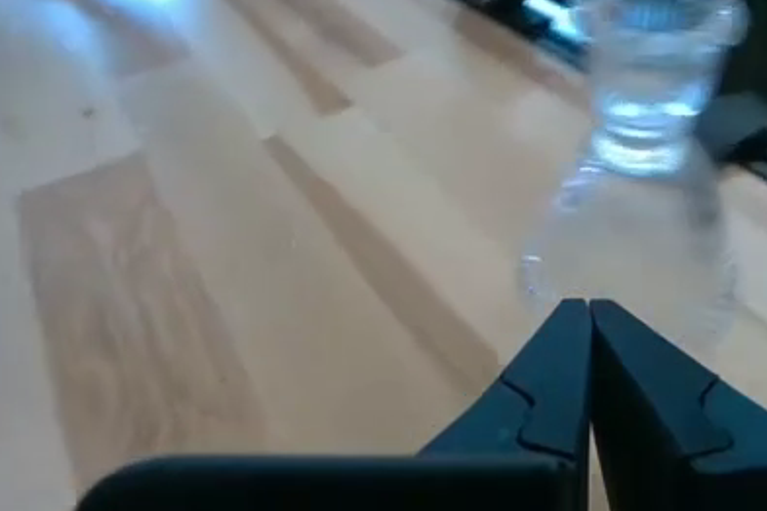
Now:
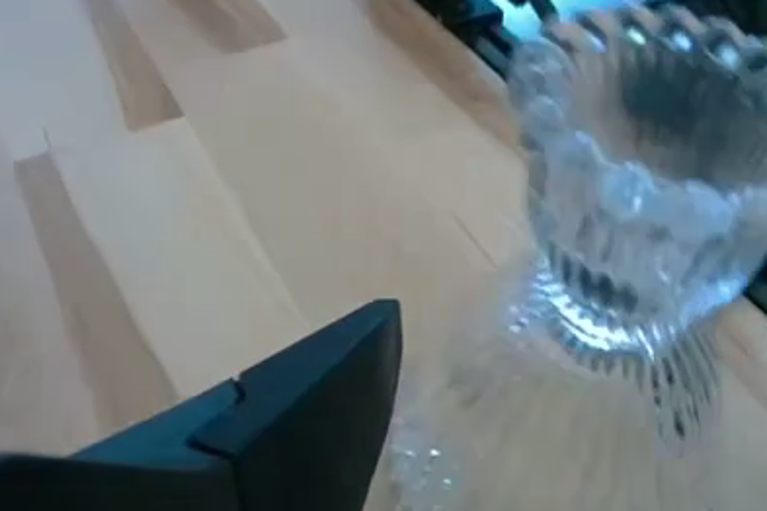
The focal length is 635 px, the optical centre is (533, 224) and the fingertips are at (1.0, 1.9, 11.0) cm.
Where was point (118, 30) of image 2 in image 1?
[298, 63]
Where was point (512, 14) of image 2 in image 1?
[559, 18]
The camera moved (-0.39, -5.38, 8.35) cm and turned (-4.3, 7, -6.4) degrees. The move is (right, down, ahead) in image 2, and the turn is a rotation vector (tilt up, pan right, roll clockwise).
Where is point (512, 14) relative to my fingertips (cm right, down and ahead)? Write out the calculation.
Match in image 1: (559, 18)
Lens distortion: small
With the camera's turn undone = (559, 18) rotated by (4.3, -7, 6.4) degrees = (507, -36)
Parallax in y = -36 - 14 = -50 px
Pixels from centre = -36 - 224 = -260 px
Depth = (focal length * move down - pixels from centre * move ahead) / parallax = (635 * (-5.38) - (-260) * 8.35) / (-50) = (-3416.3 - (-2171)) / (-50) = -1245.3 / (-50) = 24.9 cm
Right of the camera = (x - centre x) * depth / focal length = (512 - 533) * 24.9 / 635 = -0.8 cm
Down from the camera = (y - centre y) * depth / focal length = (14 - 224) * 24.9 / 635 = -8.2 cm
From the fingertips = (right, down, depth) - fingertips = (-0.8, -8.2, 24.9) - (1.0, 1.9, 11.0) = (-1.8, -10.1, 13.9) cm
Between the fingers? no
